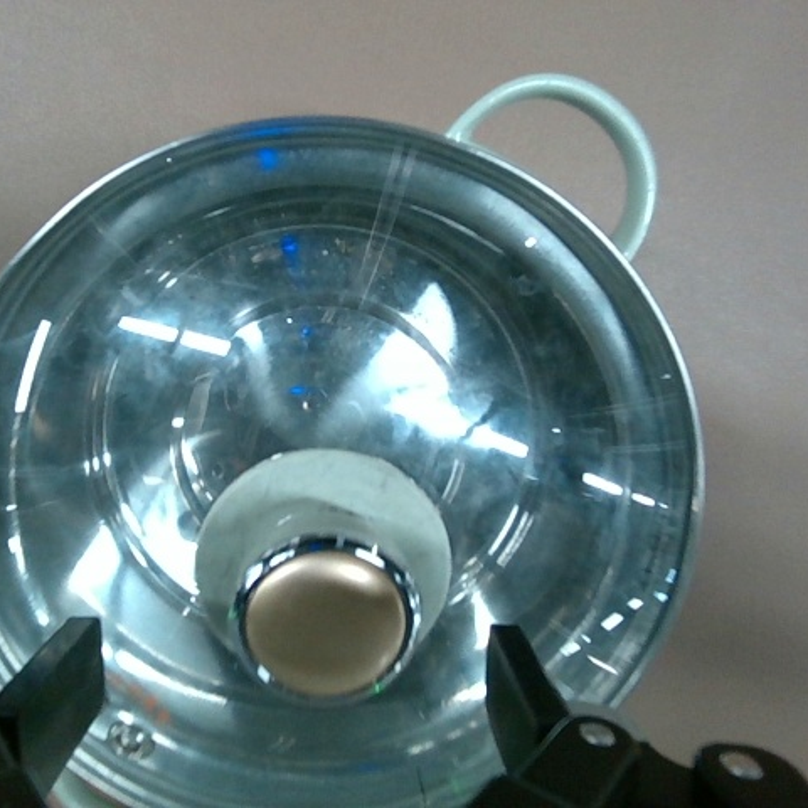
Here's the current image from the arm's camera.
> Does the round metallic knob seen at [325, 627] measure less than 3 inches from side to side? Return a boolean.
True
> As seen in the photo, which lies farther from the camera: the lid seen at [273, 287] or the round metallic knob seen at [325, 627]?
The lid.
> How far does the round metallic knob seen at [325, 627] sit from the lid seen at [273, 287] in inches?
About 5.5 inches.
